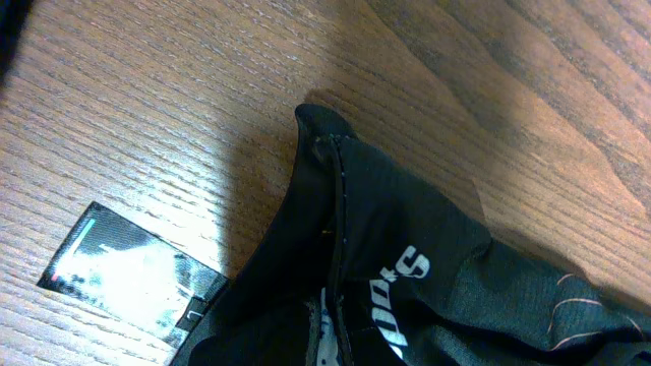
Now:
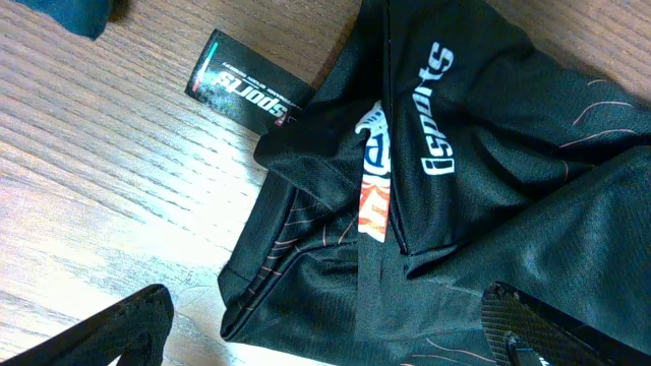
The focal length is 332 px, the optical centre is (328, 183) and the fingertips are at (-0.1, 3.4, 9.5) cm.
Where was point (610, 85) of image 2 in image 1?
[578, 280]
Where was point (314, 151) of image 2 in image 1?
out of view
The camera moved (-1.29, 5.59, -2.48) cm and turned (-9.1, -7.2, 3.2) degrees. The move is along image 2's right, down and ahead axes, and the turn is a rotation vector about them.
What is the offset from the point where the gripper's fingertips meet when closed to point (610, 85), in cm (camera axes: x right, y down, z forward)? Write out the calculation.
In image 1: (578, 280)
Lens distortion: small
With the camera's turn undone = (578, 280) rotated by (9.1, 7.2, -3.2) degrees = (645, 216)
Disparity in y = 216 - 85 = 131 px
Pixels from centre = 216 - 183 = 33 px
Depth = (focal length * move down - pixels from centre * move ahead) / disparity = (332 * 5.59 - 33 * (-2.48)) / 131 = (1855.88 - (-81.84)) / 131 = 1937.72 / 131 = 14.8 cm
Right of the camera ≈ 12.8 cm
Down from the camera ≈ -4.4 cm
From the fingertips = (right, down, depth) - fingertips = (12.8, -4.4, 14.8) - (-0.1, 3.4, 9.5) = (12.9, -7.8, 5.3) cm
Between the fingers? no
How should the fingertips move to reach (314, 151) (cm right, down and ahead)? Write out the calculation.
In image 1: out of view, so can't triangulate
Depth ≈ 13.0 cm
Right of the camera = (x - centre x) * depth / focal length = (314 - 328) * 13.0 / 332 = -0.5 cm
Down from the camera = (y - centre y) * depth / focal length = (151 - 183) * 13.0 / 332 = -1.3 cm
From the fingertips = (right, down, depth) - fingertips = (-0.5, -1.3, 13.0) - (-0.1, 3.4, 9.5) = (-0.4, -4.7, 3.5) cm
Between the fingers? no
